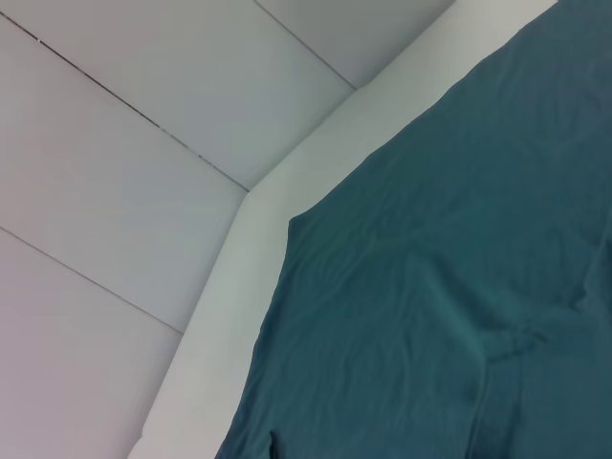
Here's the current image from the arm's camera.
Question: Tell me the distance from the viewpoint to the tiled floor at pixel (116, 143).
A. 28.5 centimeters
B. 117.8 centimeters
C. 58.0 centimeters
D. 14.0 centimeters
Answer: B

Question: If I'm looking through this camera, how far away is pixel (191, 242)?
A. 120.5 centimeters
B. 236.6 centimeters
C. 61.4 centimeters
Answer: A

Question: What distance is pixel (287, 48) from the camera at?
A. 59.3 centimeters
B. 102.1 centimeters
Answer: B

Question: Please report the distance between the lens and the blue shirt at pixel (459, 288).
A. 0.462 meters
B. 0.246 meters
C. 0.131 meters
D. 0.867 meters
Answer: A

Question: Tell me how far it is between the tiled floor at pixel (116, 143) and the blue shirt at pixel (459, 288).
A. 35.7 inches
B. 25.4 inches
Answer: A

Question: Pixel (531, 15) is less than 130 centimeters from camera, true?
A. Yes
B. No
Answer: A

